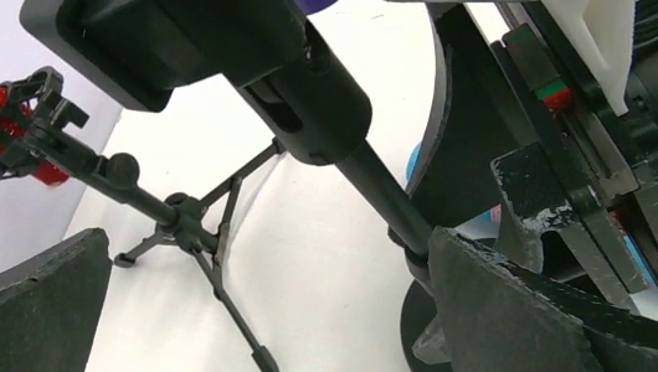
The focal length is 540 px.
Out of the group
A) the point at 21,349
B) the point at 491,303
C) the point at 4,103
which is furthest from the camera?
the point at 4,103

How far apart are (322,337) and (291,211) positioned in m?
0.104

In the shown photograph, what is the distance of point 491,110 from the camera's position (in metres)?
0.183

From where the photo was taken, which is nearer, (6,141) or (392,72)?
(6,141)

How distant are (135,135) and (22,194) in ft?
0.415

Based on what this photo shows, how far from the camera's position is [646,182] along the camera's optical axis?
133mm

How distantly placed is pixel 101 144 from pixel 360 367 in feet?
1.283

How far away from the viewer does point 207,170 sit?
48.7cm

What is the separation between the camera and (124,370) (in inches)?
16.81

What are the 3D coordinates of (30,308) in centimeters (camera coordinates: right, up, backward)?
(-5.5, -2.3, -9.4)

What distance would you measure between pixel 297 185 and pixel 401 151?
0.087m

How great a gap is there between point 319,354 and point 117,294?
8.23 inches

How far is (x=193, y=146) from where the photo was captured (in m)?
0.508

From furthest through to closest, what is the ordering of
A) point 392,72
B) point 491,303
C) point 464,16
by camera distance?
1. point 392,72
2. point 464,16
3. point 491,303

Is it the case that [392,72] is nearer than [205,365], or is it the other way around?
[205,365]

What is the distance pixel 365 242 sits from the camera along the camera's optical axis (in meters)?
0.390

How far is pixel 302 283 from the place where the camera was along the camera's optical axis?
15.61 inches

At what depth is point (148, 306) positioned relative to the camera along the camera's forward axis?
1.463 ft

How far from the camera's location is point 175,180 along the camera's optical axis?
49.8cm

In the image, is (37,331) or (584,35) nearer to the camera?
(37,331)

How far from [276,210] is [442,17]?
0.289 m

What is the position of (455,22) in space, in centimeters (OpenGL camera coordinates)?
(3.8, 5.0, -16.6)

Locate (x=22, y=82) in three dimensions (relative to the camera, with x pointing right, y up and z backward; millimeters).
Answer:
(-214, 73, -355)
